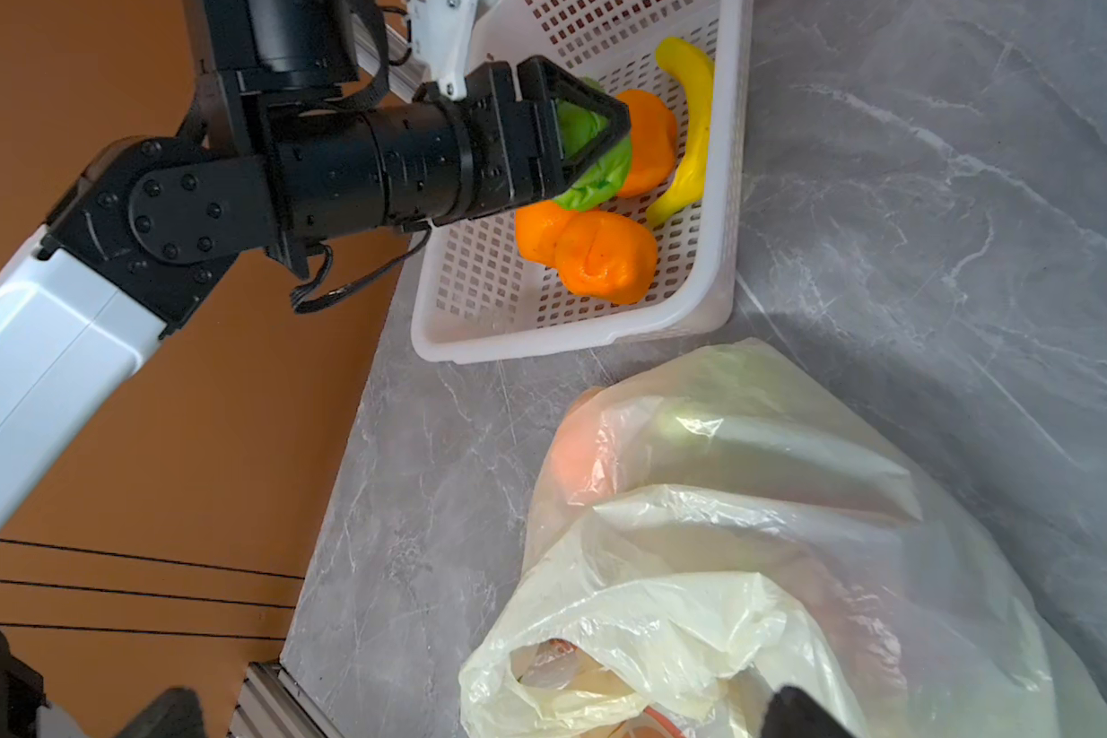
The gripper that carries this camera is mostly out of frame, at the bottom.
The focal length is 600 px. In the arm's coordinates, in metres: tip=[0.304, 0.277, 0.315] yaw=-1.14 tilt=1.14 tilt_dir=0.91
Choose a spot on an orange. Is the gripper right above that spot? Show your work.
Orange: at (604, 249)
Spot straight below the gripper: (883, 720)
Gap right in the picture ≈ -0.108 m
Gap up in the picture ≈ 0.277 m
Picture right, in the arm's axes = (cos(yaw), sin(yaw)) = (cos(-1.14), sin(-1.14)) = (0.418, -0.909)
Picture up, in the arm's axes = (-sin(yaw), cos(yaw)) = (0.909, 0.418)
Move = gap right × picture right + gap up × picture up = -0.108 × (0.418, -0.909) + 0.277 × (0.909, 0.418) = (0.207, 0.214) m
Target = tip + move = (0.304, 0.277) + (0.207, 0.214) = (0.511, 0.491) m
Length of the move = √(0.207² + 0.214²) = 0.298 m
Lined up (within 0.02 m)? 0.298 ≥ 0.02, so no
